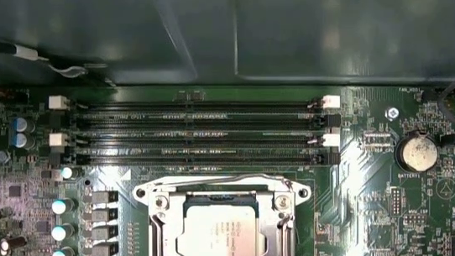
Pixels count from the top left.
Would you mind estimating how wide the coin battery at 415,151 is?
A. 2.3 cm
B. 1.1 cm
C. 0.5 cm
A

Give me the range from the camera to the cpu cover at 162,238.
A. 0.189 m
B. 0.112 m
A

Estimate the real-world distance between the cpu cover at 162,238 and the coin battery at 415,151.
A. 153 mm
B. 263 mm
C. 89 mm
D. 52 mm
A

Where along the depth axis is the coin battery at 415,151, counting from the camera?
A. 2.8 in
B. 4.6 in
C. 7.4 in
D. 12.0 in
C

